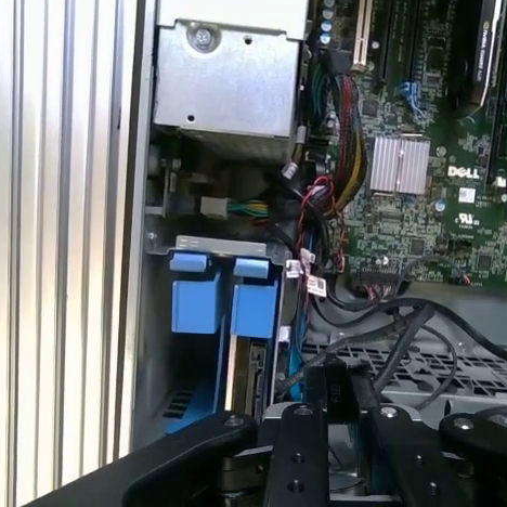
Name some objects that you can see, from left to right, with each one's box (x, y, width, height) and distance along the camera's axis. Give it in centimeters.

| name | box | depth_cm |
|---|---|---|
| colorful wire bundle | [227, 199, 42, 19] | 28.3 |
| black cable | [266, 224, 34, 36] | 28.8 |
| black cable | [276, 311, 142, 84] | 36.2 |
| black cable | [312, 297, 73, 32] | 35.9 |
| black cable | [326, 275, 49, 37] | 34.7 |
| silver heatsink | [369, 136, 62, 59] | 33.7 |

